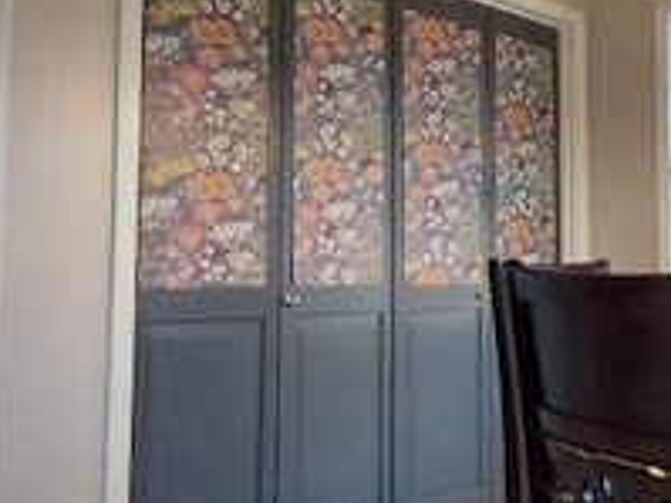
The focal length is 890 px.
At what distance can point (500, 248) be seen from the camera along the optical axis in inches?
138

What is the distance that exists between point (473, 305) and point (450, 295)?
0.12 metres

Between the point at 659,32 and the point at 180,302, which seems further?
the point at 659,32

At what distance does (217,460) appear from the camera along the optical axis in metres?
2.76

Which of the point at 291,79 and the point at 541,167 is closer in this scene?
the point at 291,79

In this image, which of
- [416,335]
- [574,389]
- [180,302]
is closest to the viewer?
[574,389]

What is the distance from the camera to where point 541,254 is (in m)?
3.66

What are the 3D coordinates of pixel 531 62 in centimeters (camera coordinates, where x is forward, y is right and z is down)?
(364, 83, -80)

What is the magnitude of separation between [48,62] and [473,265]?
65.7 inches

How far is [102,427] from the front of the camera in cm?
250

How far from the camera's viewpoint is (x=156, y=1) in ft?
8.70

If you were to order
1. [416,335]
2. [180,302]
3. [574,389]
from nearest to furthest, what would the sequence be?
[574,389] → [180,302] → [416,335]

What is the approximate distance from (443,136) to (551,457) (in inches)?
85.3

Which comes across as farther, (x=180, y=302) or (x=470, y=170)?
(x=470, y=170)

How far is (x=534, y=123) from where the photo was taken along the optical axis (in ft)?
12.0

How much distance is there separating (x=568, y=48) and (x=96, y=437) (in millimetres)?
2437

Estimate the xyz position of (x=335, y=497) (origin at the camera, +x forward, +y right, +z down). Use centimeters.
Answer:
(300, 3, 79)

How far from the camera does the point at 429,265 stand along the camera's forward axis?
3.29m

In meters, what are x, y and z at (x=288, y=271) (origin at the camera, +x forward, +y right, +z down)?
(2.92, -0.12, 0.06)

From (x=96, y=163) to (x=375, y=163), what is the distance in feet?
3.24

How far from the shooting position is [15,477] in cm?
237

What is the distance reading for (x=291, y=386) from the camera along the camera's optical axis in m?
2.92

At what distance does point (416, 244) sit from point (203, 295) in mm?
845
